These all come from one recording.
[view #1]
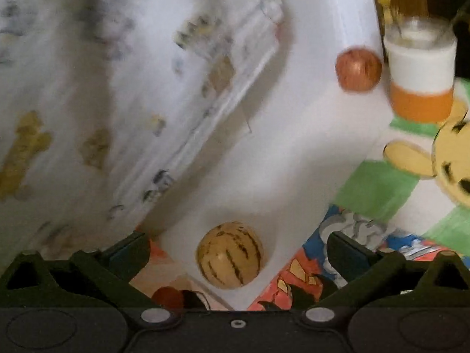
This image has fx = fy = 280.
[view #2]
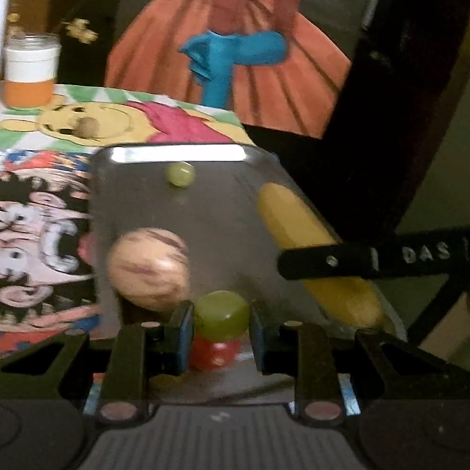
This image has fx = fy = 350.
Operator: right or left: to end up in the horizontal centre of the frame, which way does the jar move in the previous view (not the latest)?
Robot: Left
